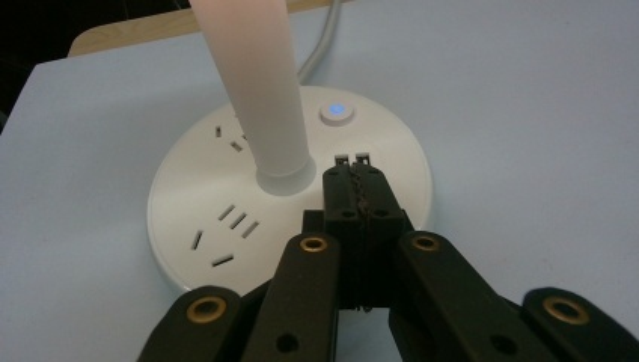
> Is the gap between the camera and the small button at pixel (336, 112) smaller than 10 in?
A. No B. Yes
B
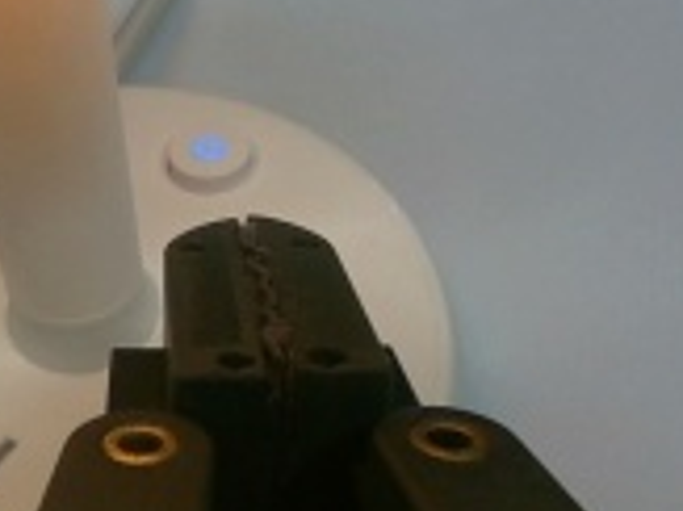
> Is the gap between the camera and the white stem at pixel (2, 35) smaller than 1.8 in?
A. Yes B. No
B
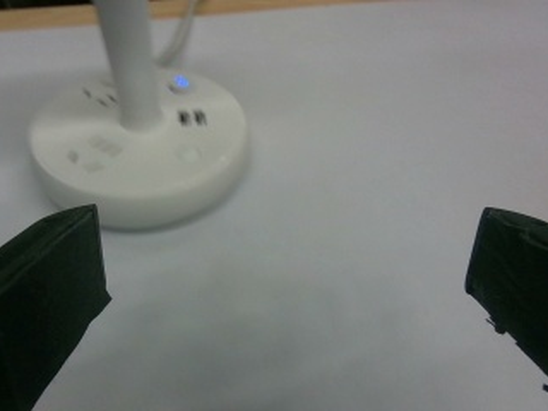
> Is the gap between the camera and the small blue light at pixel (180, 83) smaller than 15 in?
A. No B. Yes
B
